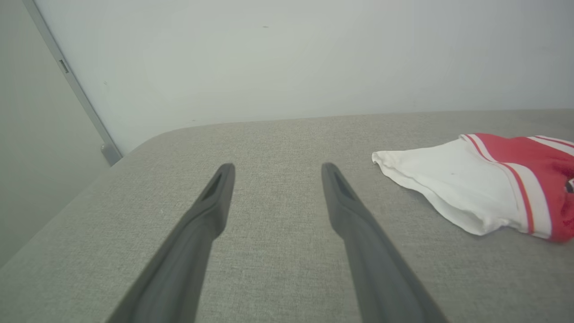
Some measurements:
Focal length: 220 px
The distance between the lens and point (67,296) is 18.6 cm.
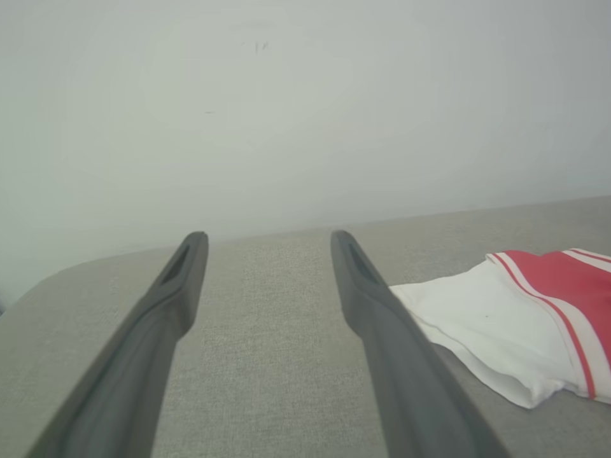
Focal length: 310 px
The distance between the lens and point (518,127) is 59.8 cm.
